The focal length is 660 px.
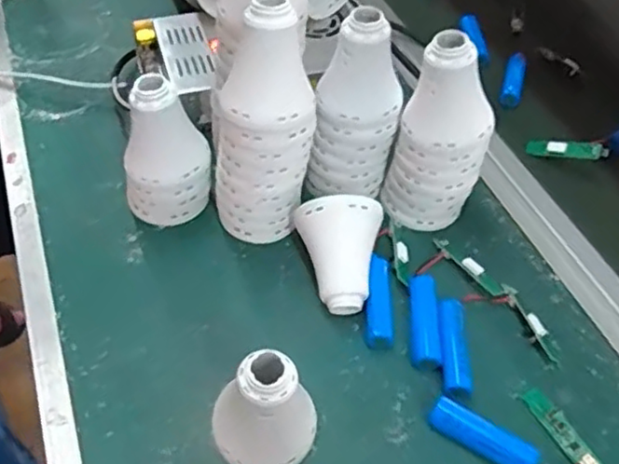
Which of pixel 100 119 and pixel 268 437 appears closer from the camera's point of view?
pixel 268 437

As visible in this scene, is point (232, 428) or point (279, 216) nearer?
point (232, 428)

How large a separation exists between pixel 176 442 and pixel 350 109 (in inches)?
10.02

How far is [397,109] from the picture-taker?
487 millimetres

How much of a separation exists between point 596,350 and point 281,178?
9.96 inches

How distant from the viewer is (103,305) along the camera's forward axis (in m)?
0.482

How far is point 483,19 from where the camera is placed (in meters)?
0.727

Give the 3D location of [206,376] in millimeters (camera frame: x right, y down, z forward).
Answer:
(-70, 97, 451)

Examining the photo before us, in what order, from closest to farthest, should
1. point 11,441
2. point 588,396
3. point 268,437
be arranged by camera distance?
point 268,437 → point 588,396 → point 11,441

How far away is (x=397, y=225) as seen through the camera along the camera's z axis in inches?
21.10

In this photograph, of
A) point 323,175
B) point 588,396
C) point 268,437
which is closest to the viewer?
point 268,437

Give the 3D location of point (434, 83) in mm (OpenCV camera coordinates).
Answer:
(85, -101, 446)

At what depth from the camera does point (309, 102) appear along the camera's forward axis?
1.407 feet

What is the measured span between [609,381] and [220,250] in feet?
0.953

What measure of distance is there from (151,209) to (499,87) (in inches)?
14.39

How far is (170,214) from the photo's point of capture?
0.516m

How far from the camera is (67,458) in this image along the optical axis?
1.337ft

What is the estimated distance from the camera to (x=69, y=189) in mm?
537

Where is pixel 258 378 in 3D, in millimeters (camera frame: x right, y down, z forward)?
(-29, 81, 374)

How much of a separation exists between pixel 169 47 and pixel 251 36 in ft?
0.686

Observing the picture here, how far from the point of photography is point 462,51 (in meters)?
0.435

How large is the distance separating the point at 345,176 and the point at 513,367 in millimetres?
184

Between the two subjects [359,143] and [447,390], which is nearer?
[447,390]
